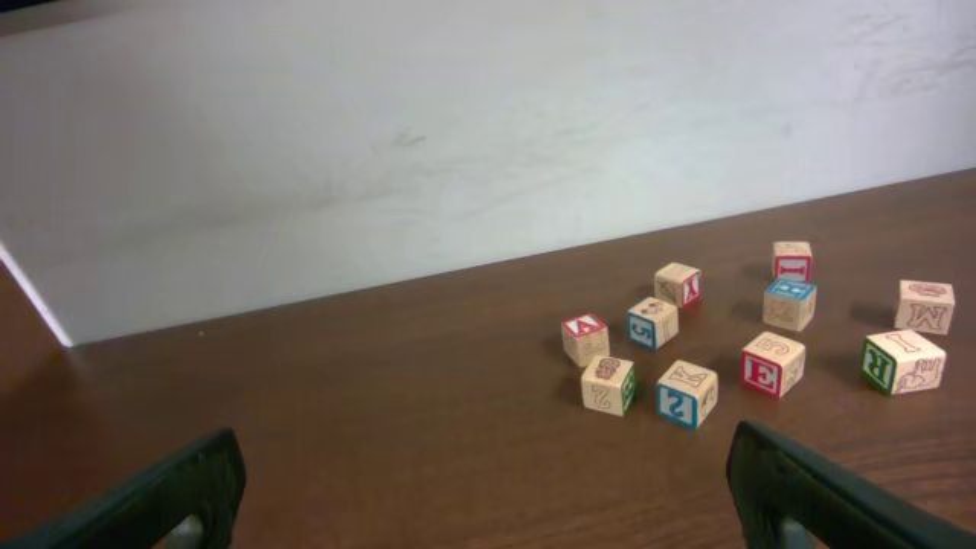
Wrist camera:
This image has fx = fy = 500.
| fingertip distance (the pale yellowish block at x=926, y=298) | 431 mm. |
